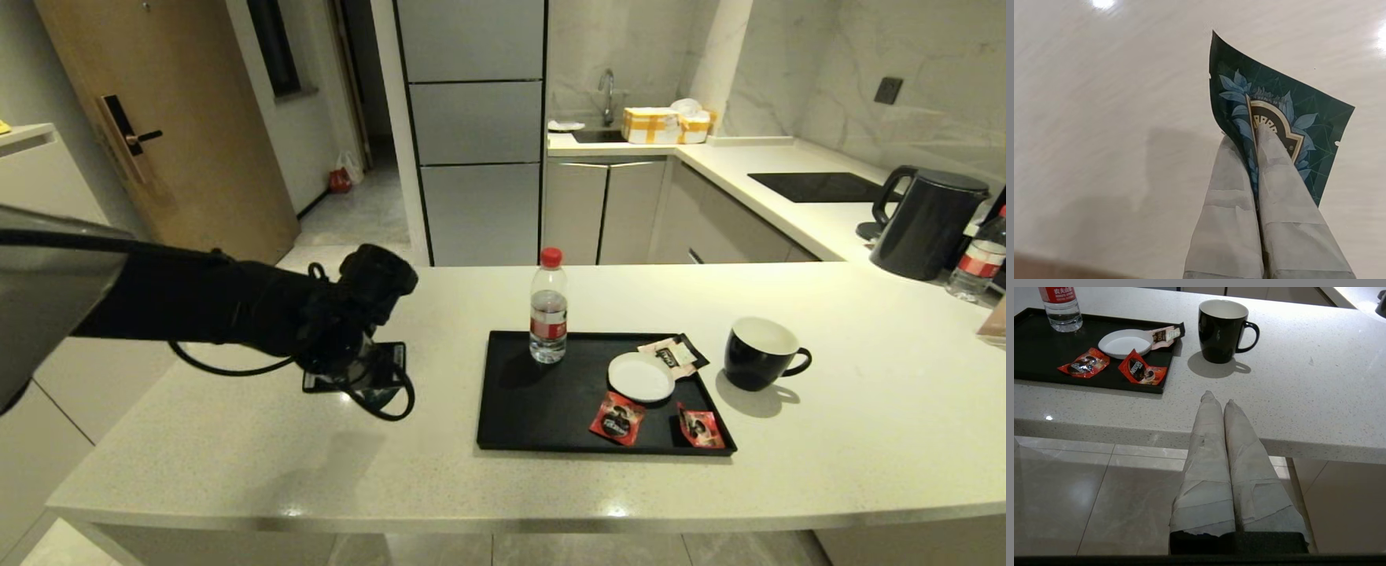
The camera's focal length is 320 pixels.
the point at (1090, 181) to the point at (1038, 6) dist (m)	0.144
depth to the point at (1368, 253) (m)	0.233
estimated depth of the point at (1178, 39) (m)	0.253
depth of the point at (1125, 63) (m)	0.259
the point at (1090, 181) z-depth (m)	0.264
